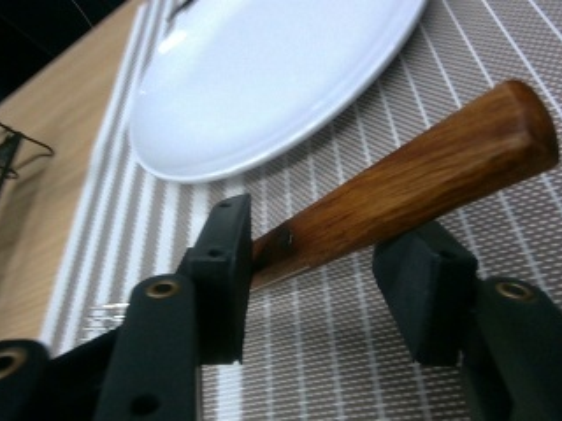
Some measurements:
Input: What distance is there between the surface at column 86, row 318 and the plate at column 257, row 79? Reply in plain English.
Output: The 3D distance between the surface at column 86, row 318 and the plate at column 257, row 79 comes to 16.5 cm.
Input: i need the depth for the plate at column 257, row 79
Reply in plain English.
Output: The plate at column 257, row 79 lies at roughly 22.1 cm from the camera.
Input: In this picture, how far from the camera is the brown wooden handle at column 415, row 188? Reply in plain English.
Output: From the lens, the brown wooden handle at column 415, row 188 is about 6.8 cm away.
Input: I'd like to know the distance between the surface at column 136, row 271 and the brown wooden handle at column 415, row 188. Reply in plain English.
Output: Measured in 3D, the distance from the surface at column 136, row 271 to the brown wooden handle at column 415, row 188 is 17.3 cm.
Input: Let me check the distance from the surface at column 313, row 172 to the surface at column 469, row 244. Reply in plain English.
Output: Between the surface at column 313, row 172 and the surface at column 469, row 244, the distance is 7.1 cm.
